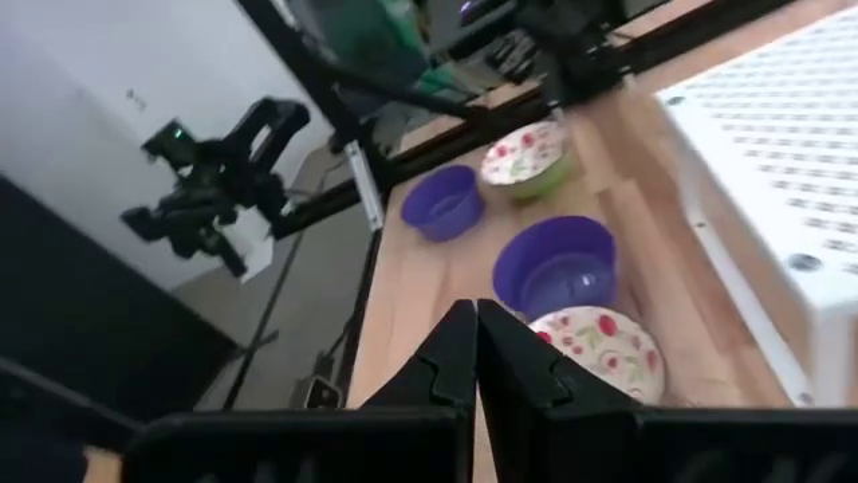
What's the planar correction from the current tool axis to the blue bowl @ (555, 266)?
In the gripper's own frame, pointing the fingers straight at the blue bowl @ (555, 266) calls for a shift of 11.5 centimeters right and 12.5 centimeters down.
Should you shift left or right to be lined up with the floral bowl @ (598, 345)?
From the hand's current position, the floral bowl @ (598, 345) is to the right.
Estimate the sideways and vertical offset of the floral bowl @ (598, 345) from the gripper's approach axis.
Aligning the claw with the floral bowl @ (598, 345) in the end effector's frame takes 12.1 centimeters right and 14.4 centimeters down.
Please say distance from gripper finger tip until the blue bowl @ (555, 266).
The gap from the gripper tips to the blue bowl @ (555, 266) is around 36.0 centimeters.
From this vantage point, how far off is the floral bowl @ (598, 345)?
Seen from the camera, the floral bowl @ (598, 345) lies at a depth of 34.9 centimeters.
